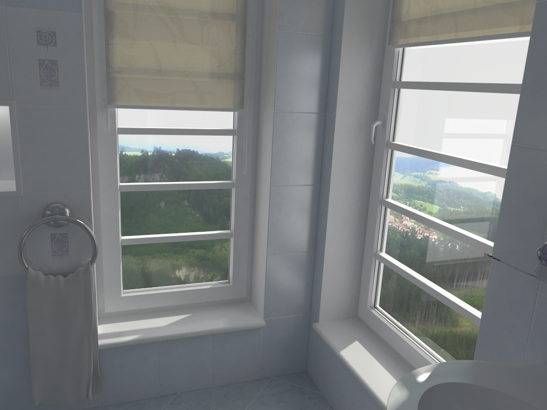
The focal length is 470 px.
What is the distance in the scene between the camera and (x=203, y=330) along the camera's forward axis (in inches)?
86.1

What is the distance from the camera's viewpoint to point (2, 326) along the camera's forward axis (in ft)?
6.26

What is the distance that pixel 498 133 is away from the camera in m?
1.50

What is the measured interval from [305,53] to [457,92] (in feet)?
2.27

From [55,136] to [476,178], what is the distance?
1532 mm

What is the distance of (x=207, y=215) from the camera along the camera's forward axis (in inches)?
90.6

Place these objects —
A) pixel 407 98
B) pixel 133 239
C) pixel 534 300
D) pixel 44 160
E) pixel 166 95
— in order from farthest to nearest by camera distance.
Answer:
1. pixel 133 239
2. pixel 166 95
3. pixel 407 98
4. pixel 44 160
5. pixel 534 300

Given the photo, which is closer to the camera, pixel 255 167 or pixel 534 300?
pixel 534 300

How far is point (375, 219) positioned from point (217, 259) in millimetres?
807

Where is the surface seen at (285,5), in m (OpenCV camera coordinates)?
(0.05, -0.83, 1.97)

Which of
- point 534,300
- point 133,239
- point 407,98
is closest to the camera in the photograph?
point 534,300

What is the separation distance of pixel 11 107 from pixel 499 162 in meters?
1.70

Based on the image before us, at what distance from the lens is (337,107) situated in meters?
2.06

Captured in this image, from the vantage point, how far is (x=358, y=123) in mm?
2115

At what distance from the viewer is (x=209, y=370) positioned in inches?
90.1

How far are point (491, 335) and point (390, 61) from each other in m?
1.20

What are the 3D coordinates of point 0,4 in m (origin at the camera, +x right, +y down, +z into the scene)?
(-0.94, -0.69, 1.64)

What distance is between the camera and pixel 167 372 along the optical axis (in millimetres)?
2214

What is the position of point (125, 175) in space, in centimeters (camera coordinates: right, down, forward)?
(-66, -13, 212)

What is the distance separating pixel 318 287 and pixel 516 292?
3.90ft

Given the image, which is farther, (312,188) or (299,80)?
(312,188)

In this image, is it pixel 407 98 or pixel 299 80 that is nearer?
pixel 407 98

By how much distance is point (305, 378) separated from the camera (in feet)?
7.94
